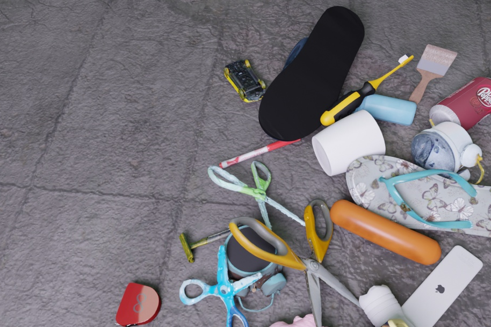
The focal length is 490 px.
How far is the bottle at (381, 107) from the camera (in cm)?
82.8
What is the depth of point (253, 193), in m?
0.71
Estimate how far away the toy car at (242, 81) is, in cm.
87.6
